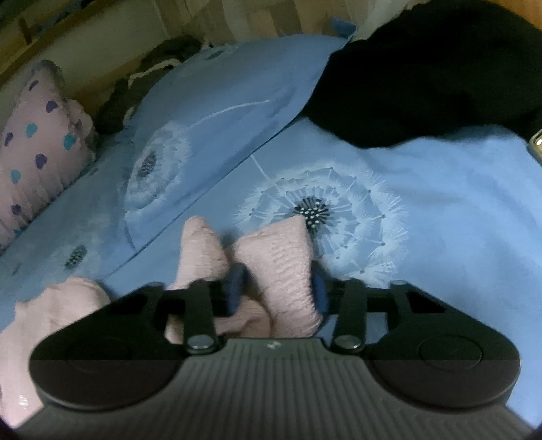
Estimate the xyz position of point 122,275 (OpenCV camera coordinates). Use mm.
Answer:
(-143, 63, 201)

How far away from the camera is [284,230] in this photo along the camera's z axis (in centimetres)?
13.6

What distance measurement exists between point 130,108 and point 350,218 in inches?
36.91

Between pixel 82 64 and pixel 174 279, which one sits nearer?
pixel 174 279

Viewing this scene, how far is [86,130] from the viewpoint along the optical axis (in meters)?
0.585

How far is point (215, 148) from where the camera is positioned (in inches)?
10.45

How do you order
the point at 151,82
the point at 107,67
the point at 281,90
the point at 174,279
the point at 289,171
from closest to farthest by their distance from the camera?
the point at 174,279
the point at 289,171
the point at 281,90
the point at 151,82
the point at 107,67

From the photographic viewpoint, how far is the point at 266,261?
0.125 metres

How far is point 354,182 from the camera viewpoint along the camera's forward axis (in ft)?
0.627

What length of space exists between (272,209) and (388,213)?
0.291ft

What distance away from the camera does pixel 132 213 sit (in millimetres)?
247

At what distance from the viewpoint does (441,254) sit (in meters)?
0.124

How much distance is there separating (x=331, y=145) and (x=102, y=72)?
1.237 metres

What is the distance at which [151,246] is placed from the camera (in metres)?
0.217

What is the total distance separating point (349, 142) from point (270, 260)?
15.3cm

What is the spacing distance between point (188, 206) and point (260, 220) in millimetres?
86

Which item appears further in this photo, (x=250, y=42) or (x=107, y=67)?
(x=107, y=67)

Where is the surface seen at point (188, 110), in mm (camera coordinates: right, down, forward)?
(-108, -124, 290)

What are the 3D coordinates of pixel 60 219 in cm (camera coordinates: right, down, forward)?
(-48.9, 2.4, 42.3)

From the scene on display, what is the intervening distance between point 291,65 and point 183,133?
162 millimetres

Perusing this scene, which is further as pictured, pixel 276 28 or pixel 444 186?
pixel 276 28

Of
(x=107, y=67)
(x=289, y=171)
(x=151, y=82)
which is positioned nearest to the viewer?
(x=289, y=171)

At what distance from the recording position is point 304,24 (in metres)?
0.412
